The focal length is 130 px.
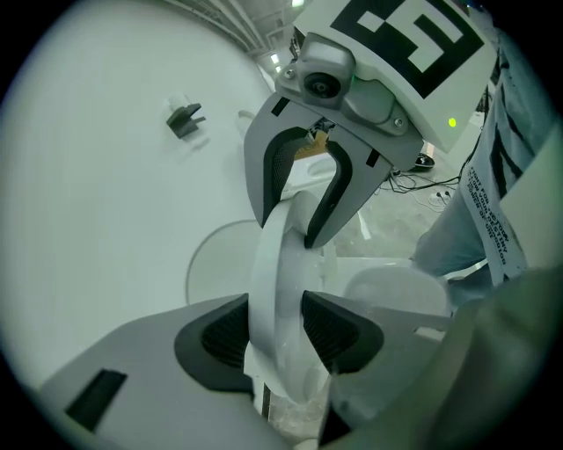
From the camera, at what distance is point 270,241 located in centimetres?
9.1

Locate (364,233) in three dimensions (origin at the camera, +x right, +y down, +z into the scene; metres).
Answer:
(0.638, 0.057, 0.919)

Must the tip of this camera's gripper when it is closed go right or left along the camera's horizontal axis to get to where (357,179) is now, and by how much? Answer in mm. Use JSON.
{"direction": "right", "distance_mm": 47}

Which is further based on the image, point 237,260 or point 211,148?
point 211,148

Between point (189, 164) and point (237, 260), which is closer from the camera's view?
point (237, 260)

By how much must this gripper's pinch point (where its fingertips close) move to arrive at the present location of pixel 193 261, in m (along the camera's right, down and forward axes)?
(-0.129, -0.004, 0.052)

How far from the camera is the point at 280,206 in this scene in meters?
0.112

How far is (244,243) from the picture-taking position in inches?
10.16

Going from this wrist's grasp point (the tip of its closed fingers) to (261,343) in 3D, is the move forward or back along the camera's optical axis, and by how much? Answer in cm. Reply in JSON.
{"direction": "back", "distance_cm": 3.9}

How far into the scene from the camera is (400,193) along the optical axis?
95.4cm

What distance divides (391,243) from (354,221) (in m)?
0.335

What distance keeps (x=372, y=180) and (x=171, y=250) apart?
1.705 ft

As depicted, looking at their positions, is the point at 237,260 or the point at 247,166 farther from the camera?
the point at 237,260

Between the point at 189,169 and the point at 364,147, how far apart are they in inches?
25.29

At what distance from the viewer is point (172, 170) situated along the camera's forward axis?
409mm

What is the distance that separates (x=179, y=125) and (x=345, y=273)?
932 millimetres

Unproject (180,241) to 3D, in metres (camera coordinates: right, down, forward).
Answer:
(-0.350, 0.054, 0.397)

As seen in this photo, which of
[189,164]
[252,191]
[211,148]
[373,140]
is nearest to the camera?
[373,140]

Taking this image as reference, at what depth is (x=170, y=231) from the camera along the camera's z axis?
37.1 centimetres

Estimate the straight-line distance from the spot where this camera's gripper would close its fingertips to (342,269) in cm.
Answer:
42.1

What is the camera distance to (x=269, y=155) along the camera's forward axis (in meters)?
0.094

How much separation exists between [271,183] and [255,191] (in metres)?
0.017

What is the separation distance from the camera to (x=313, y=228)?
0.121 meters

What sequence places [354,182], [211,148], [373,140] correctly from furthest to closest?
[211,148] → [354,182] → [373,140]

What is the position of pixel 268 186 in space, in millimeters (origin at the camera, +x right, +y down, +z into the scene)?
(-10, -33, 108)

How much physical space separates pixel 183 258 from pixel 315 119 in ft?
1.686

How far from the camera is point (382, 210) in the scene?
95.4 centimetres
